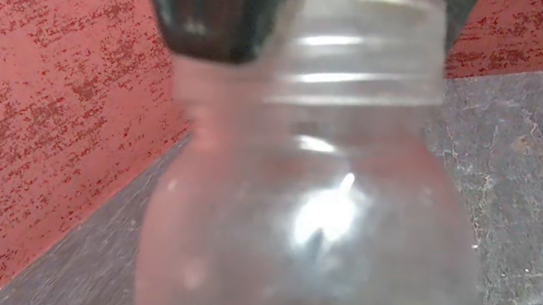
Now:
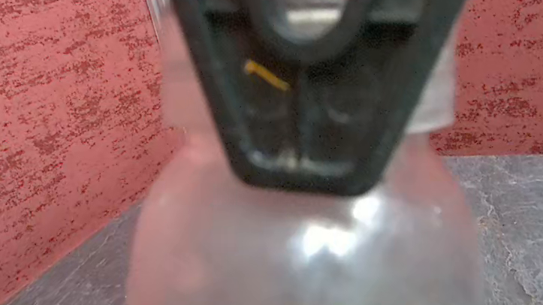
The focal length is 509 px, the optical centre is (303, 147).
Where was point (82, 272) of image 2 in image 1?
[128, 210]
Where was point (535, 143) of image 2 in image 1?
out of view
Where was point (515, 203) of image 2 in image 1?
out of view
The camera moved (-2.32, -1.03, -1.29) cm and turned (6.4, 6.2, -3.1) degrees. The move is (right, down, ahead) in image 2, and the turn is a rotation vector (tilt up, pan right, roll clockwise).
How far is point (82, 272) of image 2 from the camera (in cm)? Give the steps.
Same point in image 1: (128, 210)
Lens distortion: small, but non-square pixels can throw off triangulation
Depth: about 54.5 cm
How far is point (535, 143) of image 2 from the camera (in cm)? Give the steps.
Same point in image 1: out of view, so can't triangulate
Depth: about 62.3 cm
